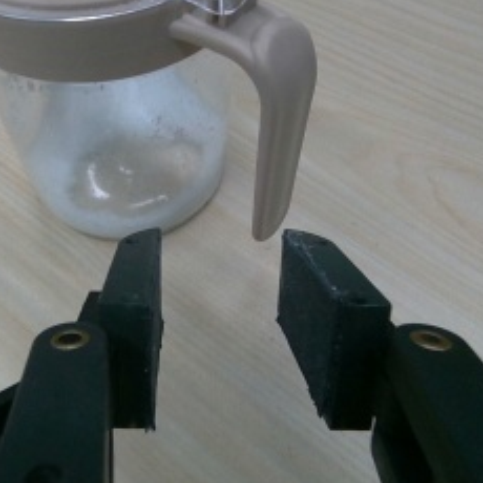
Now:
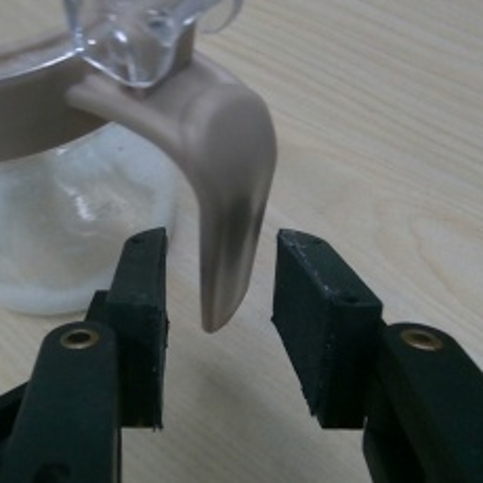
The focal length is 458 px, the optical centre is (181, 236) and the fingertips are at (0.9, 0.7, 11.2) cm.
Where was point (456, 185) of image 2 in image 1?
[470, 142]
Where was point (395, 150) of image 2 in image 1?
[415, 113]
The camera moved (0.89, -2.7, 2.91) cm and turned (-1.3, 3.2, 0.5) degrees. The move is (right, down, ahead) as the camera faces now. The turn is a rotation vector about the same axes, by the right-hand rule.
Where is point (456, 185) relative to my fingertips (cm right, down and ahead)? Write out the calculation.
Match in image 1: (470, 142)
Lens distortion: small
Corrected for the turn = (470, 142) rotated by (1.3, -3.2, -0.5) degrees = (436, 132)
Shift in y = 132 − 185 = -53 px
Pixels from centre = 132 − 236 = -104 px
Depth = (focal length × move down − pixels from centre × move ahead) ÷ shift = (458 × (-2.7) − (-104) × 2.91) ÷ (-53) = (-1236.6 − (-302.64)) ÷ (-53) = -933.96 ÷ (-53) = 17.6 cm
Right of the camera = (x − centre x) × depth ÷ focal length = (456 − 181) × 17.6 ÷ 458 = 10.6 cm
Down from the camera = (y − centre y) × depth ÷ focal length = (185 − 236) × 17.6 ÷ 458 = -2.0 cm
Offset = (right, down, depth) − fingertips = (10.6, -2.0, 17.6) − (0.9, 0.7, 11.2) = (9.7, -2.7, 6.4) cm
Between the fingers? no
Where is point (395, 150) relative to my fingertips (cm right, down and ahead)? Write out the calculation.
Match in image 1: (415, 113)
Lens distortion: small
Corrected for the turn = (415, 113) rotated by (1.3, -3.2, -0.5) degrees = (384, 103)
Shift in y = 103 − 150 = -47 px
Pixels from centre = 103 − 236 = -133 px
Depth = (focal length × move down − pixels from centre × move ahead) ÷ shift = (458 × (-2.7) − (-133) × 2.91) ÷ (-47) = (-1236.6 − (-387.03)) ÷ (-47) = -849.57 ÷ (-47) = 18.1 cm
Right of the camera = (x − centre x) × depth ÷ focal length = (395 − 181) × 18.1 ÷ 458 = 8.5 cm
Down from the camera = (y − centre y) × depth ÷ focal length = (150 − 236) × 18.1 ÷ 458 = -3.4 cm
Offset = (right, down, depth) − fingertips = (8.5, -3.4, 18.1) − (0.9, 0.7, 11.2) = (7.6, -4.1, 6.9) cm
Between the fingers? no
